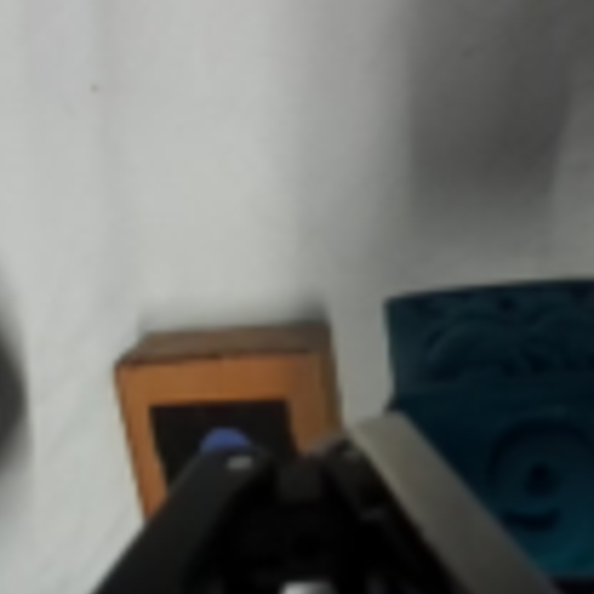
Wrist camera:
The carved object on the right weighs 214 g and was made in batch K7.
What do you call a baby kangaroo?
A joey.
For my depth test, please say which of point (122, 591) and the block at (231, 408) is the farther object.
The block at (231, 408)
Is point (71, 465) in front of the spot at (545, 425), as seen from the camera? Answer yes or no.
No
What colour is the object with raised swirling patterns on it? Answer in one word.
Teal
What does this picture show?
A gripper is in front of an orange box-like object with a black square and a blue spot, next to a dark teal object with carved swirls, on a whitish surface.
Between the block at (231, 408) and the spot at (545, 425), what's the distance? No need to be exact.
About 0.19 meters
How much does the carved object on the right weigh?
The carved object weighs 214 g.
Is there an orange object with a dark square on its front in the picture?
Yes, there is.
